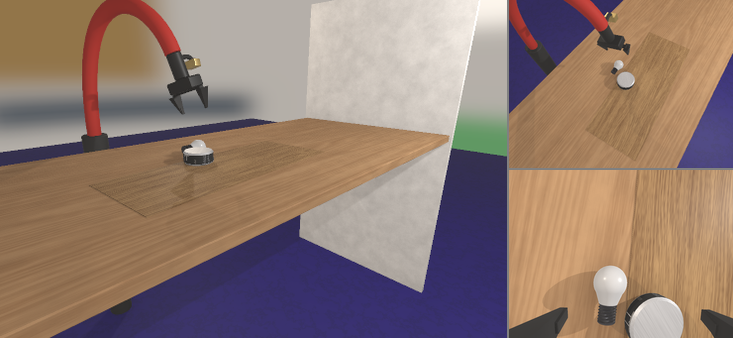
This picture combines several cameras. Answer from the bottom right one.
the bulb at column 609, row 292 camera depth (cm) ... 21.6
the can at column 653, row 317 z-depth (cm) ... 24.0
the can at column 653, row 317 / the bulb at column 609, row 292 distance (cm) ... 7.7
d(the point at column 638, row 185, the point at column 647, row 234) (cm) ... 7.9
